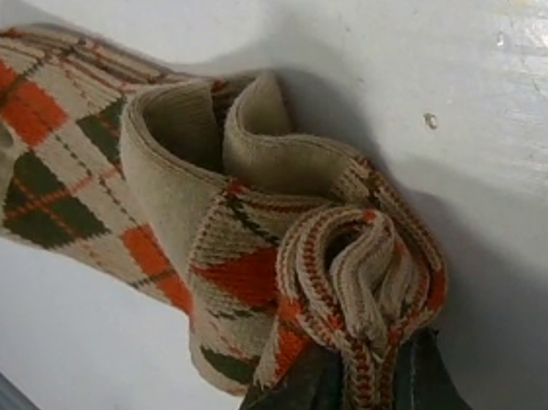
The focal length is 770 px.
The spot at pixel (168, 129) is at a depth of 16.2 centimeters.
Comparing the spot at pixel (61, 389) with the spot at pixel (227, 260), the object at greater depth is the spot at pixel (61, 389).
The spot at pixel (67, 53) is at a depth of 21.1 centimeters.
